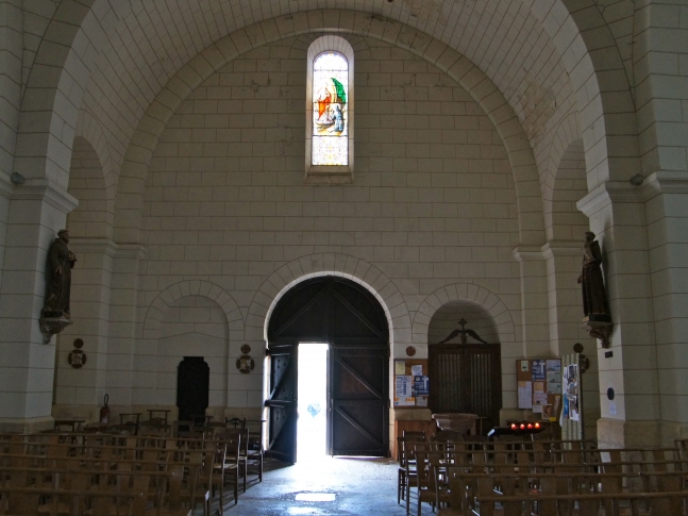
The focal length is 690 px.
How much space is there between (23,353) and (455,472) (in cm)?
508

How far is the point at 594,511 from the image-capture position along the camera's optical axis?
4536 millimetres

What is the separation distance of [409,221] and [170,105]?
4.65 metres

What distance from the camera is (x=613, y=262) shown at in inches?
314

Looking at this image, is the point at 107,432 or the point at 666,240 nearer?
the point at 666,240

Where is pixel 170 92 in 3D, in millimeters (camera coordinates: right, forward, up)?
(-3047, 12115, 2916)

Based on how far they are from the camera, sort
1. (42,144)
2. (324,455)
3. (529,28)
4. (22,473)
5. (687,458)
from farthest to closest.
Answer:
1. (324,455)
2. (529,28)
3. (42,144)
4. (687,458)
5. (22,473)

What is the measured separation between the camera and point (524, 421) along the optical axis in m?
10.8

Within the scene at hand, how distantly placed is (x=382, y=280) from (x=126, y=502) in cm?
761

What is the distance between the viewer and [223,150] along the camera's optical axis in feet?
39.8

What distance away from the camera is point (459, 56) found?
12.3 metres

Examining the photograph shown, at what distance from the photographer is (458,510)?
18.2ft

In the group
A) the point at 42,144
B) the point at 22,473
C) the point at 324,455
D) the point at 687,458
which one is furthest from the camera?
the point at 324,455

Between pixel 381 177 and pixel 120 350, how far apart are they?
533cm

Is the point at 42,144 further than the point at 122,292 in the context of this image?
No

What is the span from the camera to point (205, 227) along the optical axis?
11948 mm

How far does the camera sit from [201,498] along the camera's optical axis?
20.2ft

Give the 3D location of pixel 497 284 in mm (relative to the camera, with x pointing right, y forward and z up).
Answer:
(2624, 11928, -456)

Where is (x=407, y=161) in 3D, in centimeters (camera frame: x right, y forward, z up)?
(112, 1216, 170)

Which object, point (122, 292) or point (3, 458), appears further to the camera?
point (122, 292)

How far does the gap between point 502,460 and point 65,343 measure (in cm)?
786

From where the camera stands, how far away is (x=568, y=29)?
27.7ft

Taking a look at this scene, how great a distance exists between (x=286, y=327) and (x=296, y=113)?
3.79 metres
